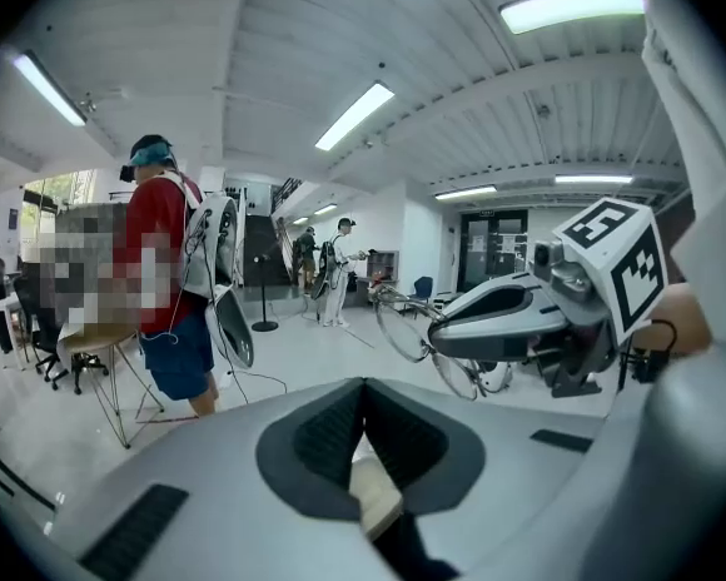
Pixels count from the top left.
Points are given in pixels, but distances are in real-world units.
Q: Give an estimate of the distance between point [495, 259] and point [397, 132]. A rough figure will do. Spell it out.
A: thirteen feet
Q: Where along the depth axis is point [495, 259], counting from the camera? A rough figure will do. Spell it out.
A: fourteen feet
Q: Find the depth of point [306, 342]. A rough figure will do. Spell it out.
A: eight feet
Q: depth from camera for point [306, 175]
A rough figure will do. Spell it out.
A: ten feet
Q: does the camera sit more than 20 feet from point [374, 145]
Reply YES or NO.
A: NO
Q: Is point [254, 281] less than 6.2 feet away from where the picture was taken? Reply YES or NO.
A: NO
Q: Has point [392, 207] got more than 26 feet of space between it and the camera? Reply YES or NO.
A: NO
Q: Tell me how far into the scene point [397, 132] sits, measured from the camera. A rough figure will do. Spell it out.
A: six feet
